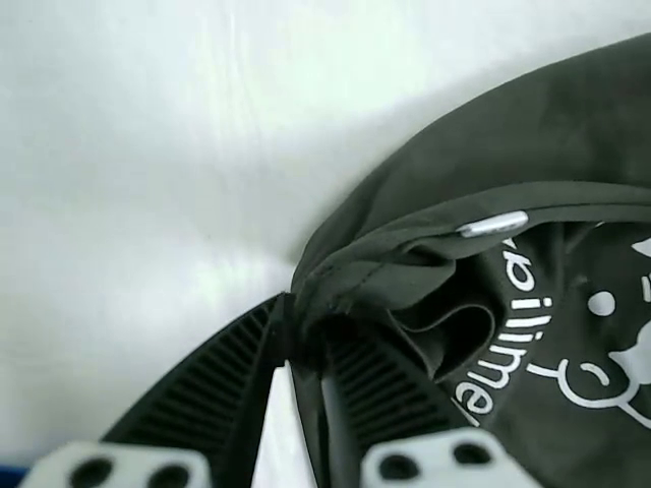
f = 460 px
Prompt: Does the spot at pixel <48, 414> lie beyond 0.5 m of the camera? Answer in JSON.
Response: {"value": false}

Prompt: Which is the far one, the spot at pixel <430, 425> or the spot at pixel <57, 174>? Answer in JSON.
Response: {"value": "spot at pixel <57, 174>"}

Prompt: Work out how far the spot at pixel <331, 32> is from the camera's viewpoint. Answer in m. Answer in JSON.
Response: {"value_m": 0.173}

